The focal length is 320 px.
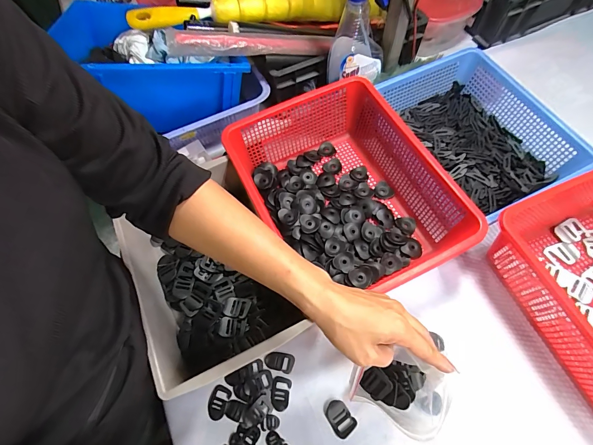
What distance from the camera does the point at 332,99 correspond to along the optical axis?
1.850ft

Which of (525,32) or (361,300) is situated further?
(525,32)

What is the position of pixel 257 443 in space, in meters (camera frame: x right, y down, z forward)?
(-0.053, 0.296, 0.429)

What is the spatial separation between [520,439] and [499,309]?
6.62 inches

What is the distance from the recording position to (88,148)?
0.784 ft

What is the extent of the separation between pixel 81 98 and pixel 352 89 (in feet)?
1.45

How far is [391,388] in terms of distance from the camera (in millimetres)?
373

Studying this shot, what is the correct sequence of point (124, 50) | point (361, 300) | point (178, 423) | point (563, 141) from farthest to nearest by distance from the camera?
point (124, 50) > point (563, 141) > point (178, 423) > point (361, 300)

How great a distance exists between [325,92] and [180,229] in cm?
36.3

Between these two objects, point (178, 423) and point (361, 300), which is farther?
point (178, 423)

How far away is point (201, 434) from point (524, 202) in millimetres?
550

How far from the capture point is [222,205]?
1.029 feet

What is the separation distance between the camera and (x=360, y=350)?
0.28m

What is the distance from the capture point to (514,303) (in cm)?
49.0

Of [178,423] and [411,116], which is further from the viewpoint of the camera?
[411,116]

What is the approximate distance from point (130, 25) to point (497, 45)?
0.79 metres

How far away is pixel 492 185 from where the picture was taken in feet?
1.81

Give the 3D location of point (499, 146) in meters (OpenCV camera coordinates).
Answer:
(0.368, -0.137, 0.580)

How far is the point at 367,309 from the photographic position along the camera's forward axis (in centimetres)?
28.8

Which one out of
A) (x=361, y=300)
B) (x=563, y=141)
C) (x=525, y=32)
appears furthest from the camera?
(x=525, y=32)

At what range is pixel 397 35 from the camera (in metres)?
0.58

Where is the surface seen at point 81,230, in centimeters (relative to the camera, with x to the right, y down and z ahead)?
(-16.2, 0.6, 24.1)

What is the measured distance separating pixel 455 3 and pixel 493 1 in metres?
0.08
